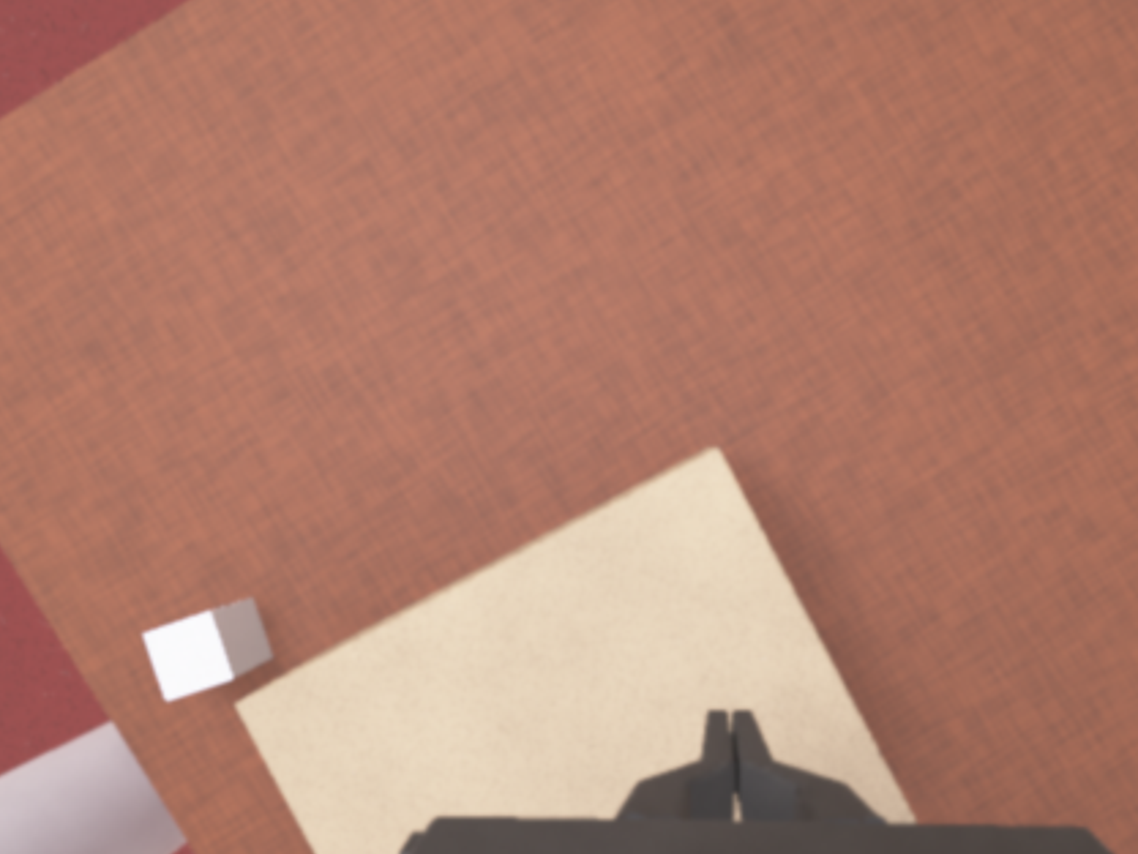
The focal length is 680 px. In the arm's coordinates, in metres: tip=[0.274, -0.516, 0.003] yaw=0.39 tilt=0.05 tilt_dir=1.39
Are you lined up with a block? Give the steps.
Block: pixel (208, 648)
Where the gripper would land: (714, 668)
Offset right in the image ~ -0.169 m
Offset up in the image ~ -0.004 m
Image right, in the arm's axes = (cos(yaw), sin(yaw)) = (cos(0.39), sin(0.39)) = (0.925, 0.380)
Image up, in the arm's axes = (-sin(yaw), cos(yaw)) = (-0.380, 0.925)
Move = offset right * image right + offset up * image up = -0.169 * (0.925, 0.380) + (-0.004) * (-0.380, 0.925) = (-0.155, -0.068) m
Goal = tip + move = (0.274, -0.516) + (-0.155, -0.068) = (0.119, -0.584) m
Distance to move = sqrt((-0.155)**2 + (-0.068)**2) = 0.169 m
Lined up (within 0.02 m)? 0.169 >= 0.02, so no
